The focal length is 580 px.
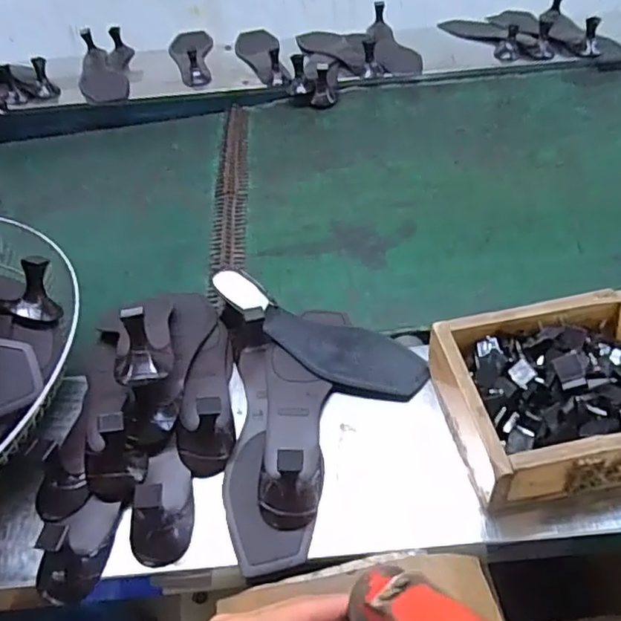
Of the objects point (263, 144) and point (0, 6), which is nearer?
point (263, 144)

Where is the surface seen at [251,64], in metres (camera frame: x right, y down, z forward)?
(-0.104, -0.433, 1.024)

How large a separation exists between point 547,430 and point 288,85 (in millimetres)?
718

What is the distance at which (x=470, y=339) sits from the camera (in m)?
0.507

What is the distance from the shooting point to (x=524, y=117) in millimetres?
886

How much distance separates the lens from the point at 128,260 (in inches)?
28.47

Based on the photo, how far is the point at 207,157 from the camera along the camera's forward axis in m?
0.894

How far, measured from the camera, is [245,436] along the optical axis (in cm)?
50.1

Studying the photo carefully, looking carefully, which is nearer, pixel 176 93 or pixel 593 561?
pixel 593 561

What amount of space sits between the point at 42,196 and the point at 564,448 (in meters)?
0.828

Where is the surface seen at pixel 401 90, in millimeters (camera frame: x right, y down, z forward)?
(149, -361, 954)

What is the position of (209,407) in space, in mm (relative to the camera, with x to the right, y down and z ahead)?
(-82, 79, 471)

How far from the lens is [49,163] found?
3.186 ft

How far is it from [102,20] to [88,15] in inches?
3.58

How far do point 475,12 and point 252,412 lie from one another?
1740 mm

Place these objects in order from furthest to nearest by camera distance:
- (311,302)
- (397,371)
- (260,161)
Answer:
(260,161) > (311,302) > (397,371)

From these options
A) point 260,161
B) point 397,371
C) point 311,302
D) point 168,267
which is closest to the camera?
point 397,371

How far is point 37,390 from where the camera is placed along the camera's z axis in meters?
0.468

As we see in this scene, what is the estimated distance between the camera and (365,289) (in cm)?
65.1

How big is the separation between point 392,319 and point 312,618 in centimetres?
35.3

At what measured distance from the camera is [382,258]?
68.7 cm

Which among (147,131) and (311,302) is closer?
(311,302)

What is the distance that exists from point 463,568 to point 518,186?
52.4 cm
